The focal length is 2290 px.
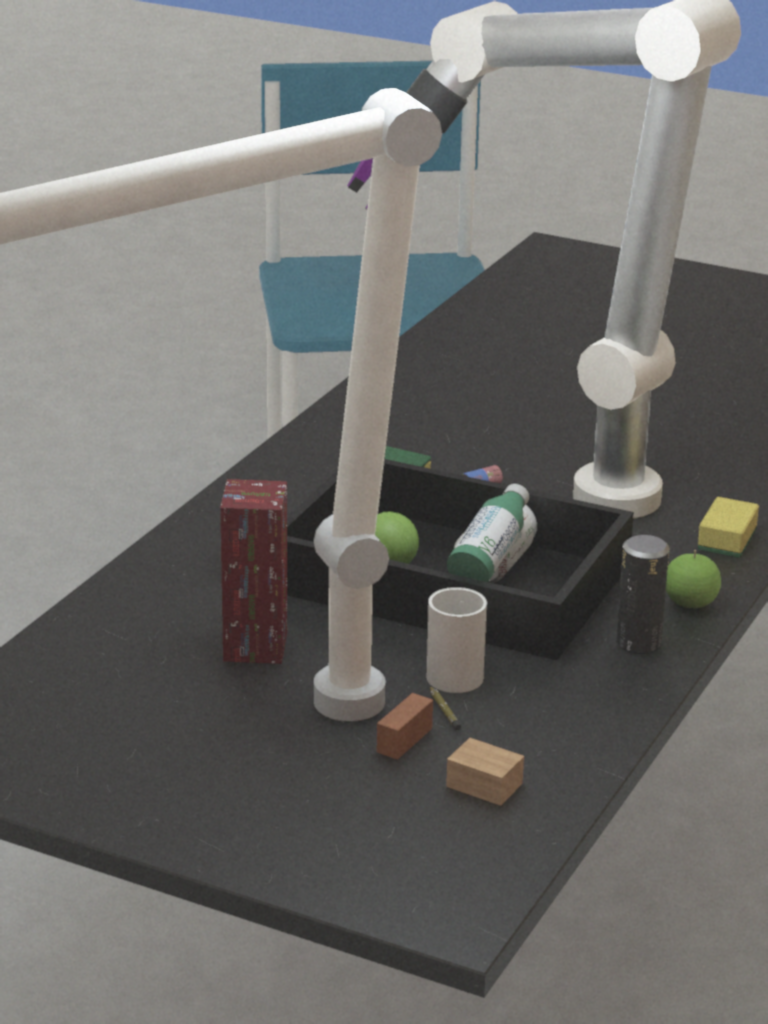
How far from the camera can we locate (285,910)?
2.235 meters

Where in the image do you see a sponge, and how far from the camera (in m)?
(728, 527), 2.890 m

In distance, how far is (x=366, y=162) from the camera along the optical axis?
3.131 metres

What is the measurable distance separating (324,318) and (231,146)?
6.666 feet

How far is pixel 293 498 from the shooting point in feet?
9.917

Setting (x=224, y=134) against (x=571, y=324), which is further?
(x=224, y=134)

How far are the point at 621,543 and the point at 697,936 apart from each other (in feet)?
2.655

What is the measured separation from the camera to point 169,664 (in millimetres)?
2641

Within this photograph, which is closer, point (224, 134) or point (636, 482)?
point (636, 482)

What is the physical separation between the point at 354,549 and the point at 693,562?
1.674ft

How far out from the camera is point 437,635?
8.440ft

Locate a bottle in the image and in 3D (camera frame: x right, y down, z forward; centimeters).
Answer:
[490, 535], at (12.6, 2.8, 270.7)

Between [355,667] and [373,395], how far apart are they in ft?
1.070

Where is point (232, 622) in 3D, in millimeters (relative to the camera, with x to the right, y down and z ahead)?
(-174, 127, 2623)

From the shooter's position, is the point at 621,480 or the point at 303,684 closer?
the point at 303,684

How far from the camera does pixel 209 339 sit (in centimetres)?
530.9

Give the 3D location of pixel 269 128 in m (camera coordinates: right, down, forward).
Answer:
(-0.218, -0.731, 4.358)

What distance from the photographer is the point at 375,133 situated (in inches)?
88.49

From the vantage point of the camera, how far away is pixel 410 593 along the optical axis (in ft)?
8.894
